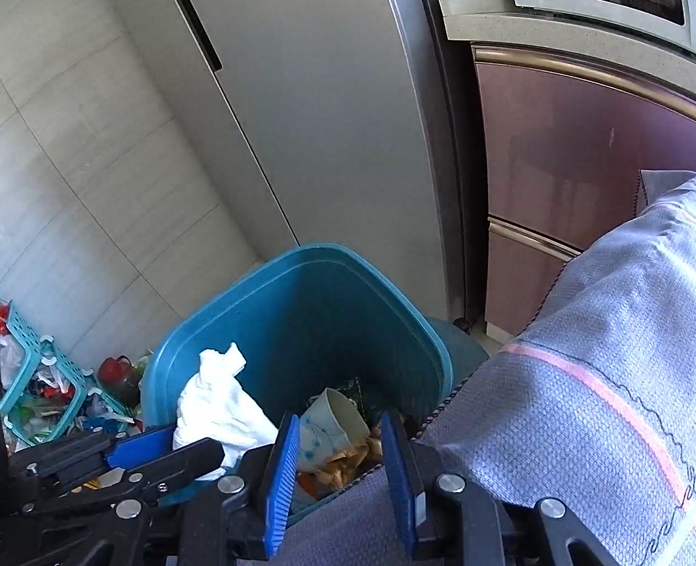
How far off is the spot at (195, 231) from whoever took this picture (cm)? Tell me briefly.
124.6 centimetres or so.

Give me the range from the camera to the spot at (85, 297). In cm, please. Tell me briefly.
98.6 centimetres from the camera.

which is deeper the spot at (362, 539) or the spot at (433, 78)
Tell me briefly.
The spot at (433, 78), by depth.

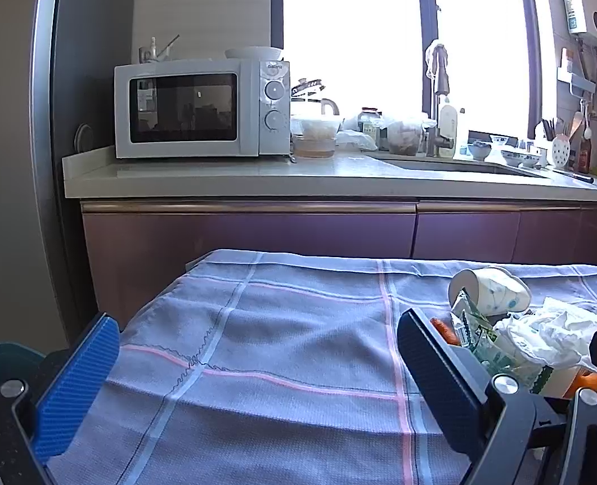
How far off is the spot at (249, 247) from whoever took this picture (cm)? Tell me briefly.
69.9 centimetres or so.

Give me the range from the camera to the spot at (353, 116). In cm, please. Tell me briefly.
125.1 centimetres from the camera.

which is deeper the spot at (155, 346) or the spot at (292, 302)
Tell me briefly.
The spot at (292, 302), by depth.

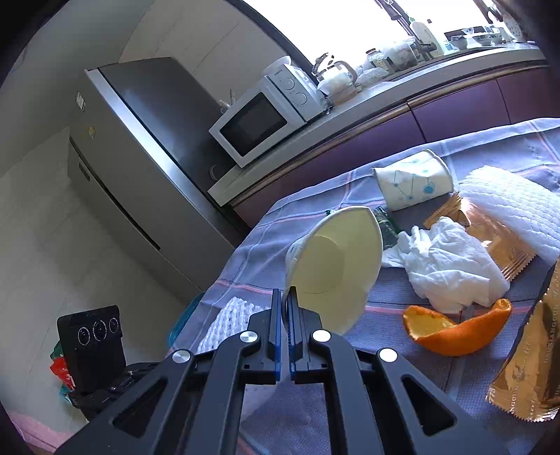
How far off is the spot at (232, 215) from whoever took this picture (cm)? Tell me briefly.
89.8 centimetres or so.

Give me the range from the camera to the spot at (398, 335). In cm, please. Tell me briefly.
12.8 centimetres from the camera.

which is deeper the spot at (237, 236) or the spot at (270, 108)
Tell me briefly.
The spot at (237, 236), by depth.

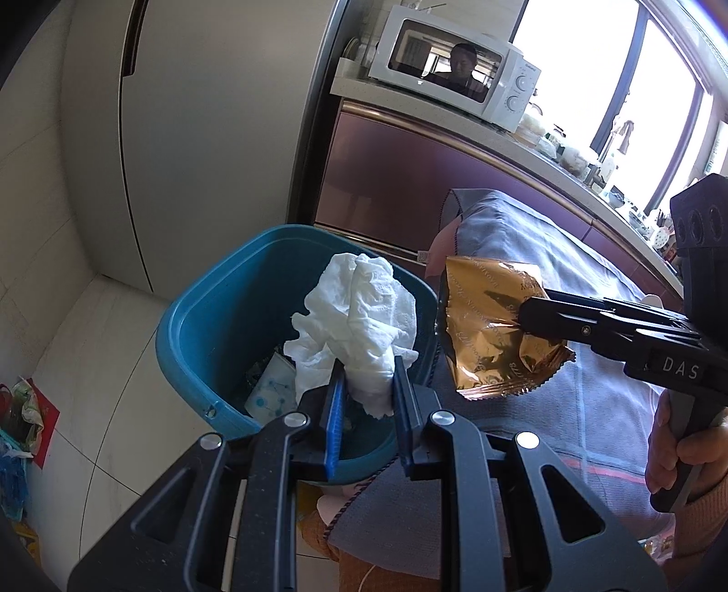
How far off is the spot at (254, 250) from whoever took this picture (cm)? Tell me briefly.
24.3 centimetres or so.

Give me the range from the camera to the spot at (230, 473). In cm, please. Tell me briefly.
6.0 centimetres from the camera.

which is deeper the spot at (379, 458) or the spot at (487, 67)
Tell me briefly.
The spot at (487, 67), by depth.

